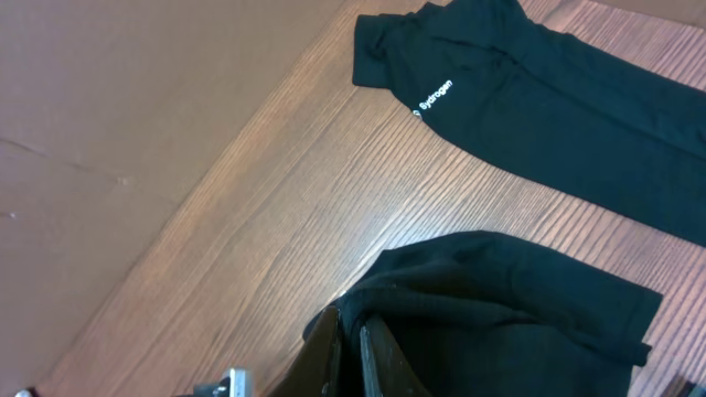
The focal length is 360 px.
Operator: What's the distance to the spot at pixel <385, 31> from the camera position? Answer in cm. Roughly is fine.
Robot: 64 cm
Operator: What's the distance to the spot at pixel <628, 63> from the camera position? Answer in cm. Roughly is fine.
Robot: 48 cm
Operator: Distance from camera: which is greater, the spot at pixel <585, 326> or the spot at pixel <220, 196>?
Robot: the spot at pixel <220, 196>
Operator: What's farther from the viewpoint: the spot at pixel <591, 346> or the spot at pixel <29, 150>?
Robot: the spot at pixel <29, 150>
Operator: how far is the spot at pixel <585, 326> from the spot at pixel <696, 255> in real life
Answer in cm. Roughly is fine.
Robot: 14 cm
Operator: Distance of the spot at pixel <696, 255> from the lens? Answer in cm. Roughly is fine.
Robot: 39 cm
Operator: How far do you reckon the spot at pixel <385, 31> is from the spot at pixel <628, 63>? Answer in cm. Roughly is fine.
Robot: 37 cm
